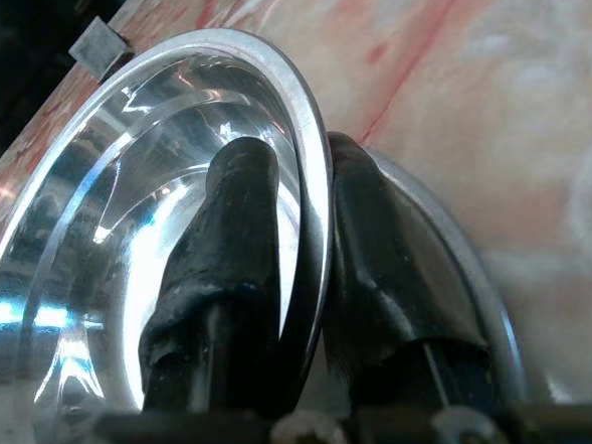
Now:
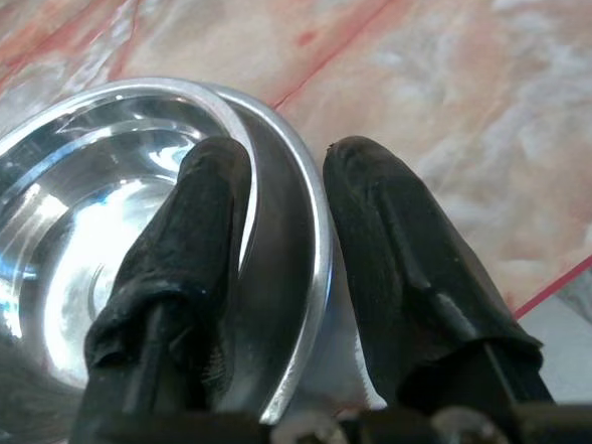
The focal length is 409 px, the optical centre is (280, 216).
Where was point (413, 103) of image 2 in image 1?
[544, 87]
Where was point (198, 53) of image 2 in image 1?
hidden
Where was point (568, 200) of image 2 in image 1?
out of view
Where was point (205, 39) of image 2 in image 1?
hidden
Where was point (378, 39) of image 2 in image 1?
[467, 26]
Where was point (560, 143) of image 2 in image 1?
out of view
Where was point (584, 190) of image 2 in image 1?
out of view
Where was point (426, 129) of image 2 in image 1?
[577, 115]
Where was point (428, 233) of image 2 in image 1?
on the gripper
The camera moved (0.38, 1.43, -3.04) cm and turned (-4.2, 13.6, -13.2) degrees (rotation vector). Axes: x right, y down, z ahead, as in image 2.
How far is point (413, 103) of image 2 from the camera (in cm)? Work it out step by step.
Match in image 1: (544, 87)
Lens distortion: small
Corrected for the turn = (544, 87) rotated by (4.2, -13.6, 13.2) degrees = (449, 118)
Shift in x = 449 - 413 = 36 px
Pixels from centre = 449 - 280 = 169 px
Depth = (focal length * move right - pixels from centre * move ahead) / shift = (409 * 0.38 - 169 * (-3.04)) / 36 = (155.42 - (-513.76)) / 36 = 669.18 / 36 = 18.6 cm
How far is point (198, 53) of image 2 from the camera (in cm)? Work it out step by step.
Match in image 1: hidden, so can't triangulate
Depth ≈ 25.5 cm
